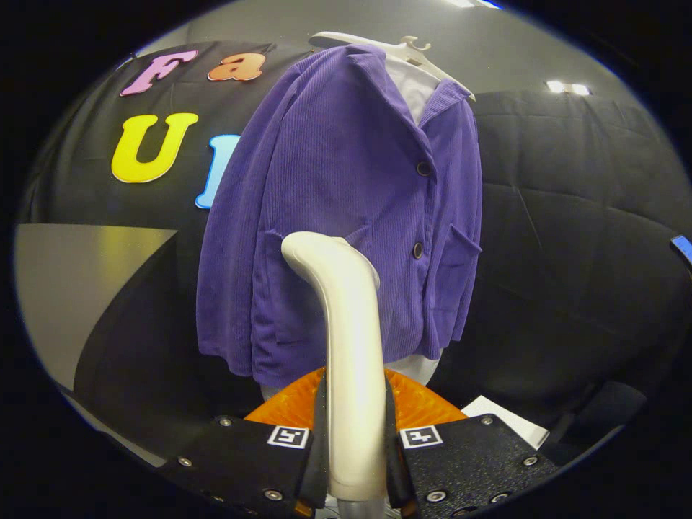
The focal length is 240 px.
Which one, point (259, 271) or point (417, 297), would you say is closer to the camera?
point (259, 271)

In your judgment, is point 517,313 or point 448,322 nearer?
point 448,322

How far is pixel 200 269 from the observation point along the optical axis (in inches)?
10.56

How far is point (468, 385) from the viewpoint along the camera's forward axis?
0.662 metres

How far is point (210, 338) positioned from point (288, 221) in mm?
228

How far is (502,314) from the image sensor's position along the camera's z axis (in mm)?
617

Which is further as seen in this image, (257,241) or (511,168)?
(511,168)

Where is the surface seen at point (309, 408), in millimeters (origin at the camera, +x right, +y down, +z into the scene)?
(-17, 76, 85)

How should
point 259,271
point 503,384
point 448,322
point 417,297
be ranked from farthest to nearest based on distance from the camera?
1. point 503,384
2. point 448,322
3. point 417,297
4. point 259,271

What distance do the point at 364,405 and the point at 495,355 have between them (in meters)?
0.769

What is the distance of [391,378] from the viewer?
0.116m

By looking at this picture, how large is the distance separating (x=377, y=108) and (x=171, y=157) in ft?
2.327

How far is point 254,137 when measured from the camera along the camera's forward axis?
23.6 centimetres

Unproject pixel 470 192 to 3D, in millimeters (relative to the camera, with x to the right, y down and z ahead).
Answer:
(205, -131, 341)

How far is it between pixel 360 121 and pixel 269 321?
0.285 m

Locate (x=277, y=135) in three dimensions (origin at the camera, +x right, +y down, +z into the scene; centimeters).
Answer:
(-7.9, -16.1, 22.4)

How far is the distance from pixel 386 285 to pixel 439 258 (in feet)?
0.283

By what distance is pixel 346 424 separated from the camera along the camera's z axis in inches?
3.04

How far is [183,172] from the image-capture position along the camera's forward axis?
1.931ft

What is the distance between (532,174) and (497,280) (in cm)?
42.7

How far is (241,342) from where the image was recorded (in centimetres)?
25.3

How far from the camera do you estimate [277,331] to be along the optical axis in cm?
23.7

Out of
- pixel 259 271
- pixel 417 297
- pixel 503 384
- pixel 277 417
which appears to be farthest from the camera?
pixel 503 384
